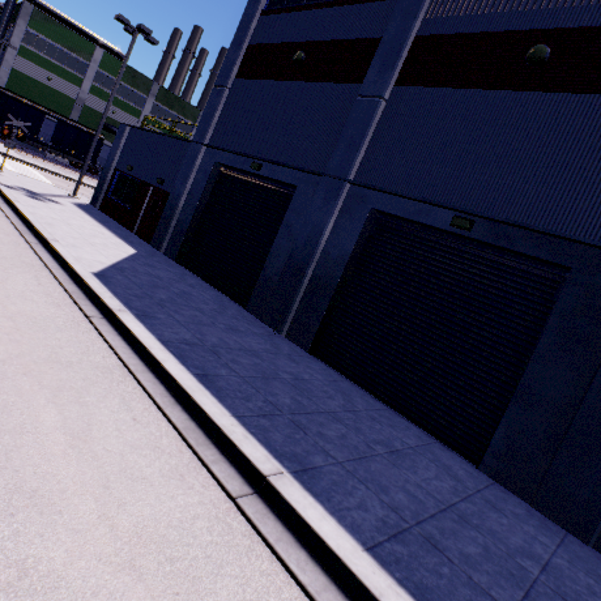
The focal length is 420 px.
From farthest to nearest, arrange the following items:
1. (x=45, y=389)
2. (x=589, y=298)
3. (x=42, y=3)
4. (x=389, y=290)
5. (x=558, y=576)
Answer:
(x=42, y=3) > (x=389, y=290) > (x=589, y=298) > (x=558, y=576) > (x=45, y=389)

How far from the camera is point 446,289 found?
10.2 metres

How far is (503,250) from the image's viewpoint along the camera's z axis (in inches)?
375

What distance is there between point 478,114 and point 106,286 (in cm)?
980

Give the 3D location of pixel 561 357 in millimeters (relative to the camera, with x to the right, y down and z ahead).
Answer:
(4944, 1036, 8268)

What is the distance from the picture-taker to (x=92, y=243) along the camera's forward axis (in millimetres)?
13421

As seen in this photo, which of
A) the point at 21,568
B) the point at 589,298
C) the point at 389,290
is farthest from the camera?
the point at 389,290

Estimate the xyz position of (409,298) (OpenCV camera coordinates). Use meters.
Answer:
(2.74, -0.10, 10.71)

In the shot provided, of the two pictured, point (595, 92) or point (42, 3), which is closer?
point (595, 92)

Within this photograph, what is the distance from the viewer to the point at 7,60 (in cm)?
4273

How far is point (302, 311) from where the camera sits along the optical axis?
1238cm

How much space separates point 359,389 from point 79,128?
49720 millimetres

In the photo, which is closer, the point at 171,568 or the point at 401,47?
the point at 171,568

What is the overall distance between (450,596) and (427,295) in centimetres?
677

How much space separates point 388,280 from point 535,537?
6.10 m

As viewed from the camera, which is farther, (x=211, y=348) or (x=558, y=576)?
(x=211, y=348)

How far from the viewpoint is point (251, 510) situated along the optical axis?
4.85m

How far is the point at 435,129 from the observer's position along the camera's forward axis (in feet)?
34.7

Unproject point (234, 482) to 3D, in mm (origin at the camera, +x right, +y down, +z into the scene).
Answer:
(-801, 2157, 5179)

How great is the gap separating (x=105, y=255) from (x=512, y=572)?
478 inches

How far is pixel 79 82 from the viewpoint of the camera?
48.3m

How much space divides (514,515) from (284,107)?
1321cm

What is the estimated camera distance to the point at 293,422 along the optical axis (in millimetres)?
7037
